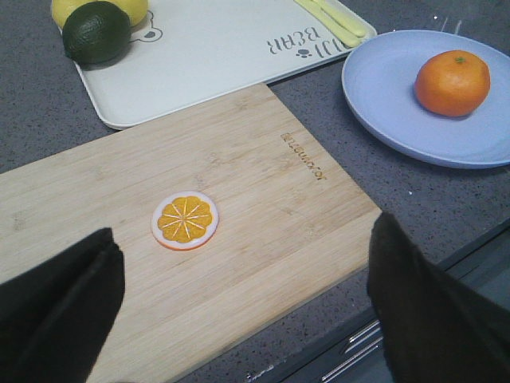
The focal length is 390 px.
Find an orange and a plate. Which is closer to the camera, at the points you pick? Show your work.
Orange: at (452, 84), depth ≈ 40.5 cm
Plate: at (381, 68), depth ≈ 48.8 cm
Compare the depths: 40.5 < 48.8
Answer: orange
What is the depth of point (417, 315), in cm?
8.5
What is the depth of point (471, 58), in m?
0.417
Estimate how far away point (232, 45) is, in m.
0.530
